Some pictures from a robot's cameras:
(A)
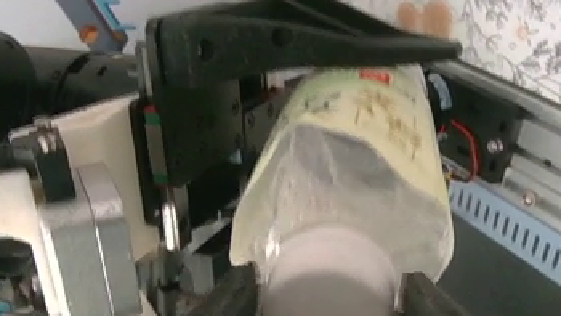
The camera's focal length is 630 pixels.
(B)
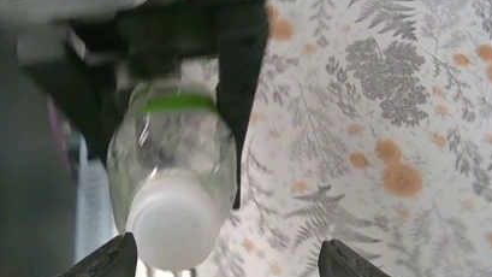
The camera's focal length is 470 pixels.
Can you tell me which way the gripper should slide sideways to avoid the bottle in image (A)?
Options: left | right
left

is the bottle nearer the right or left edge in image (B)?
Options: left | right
left

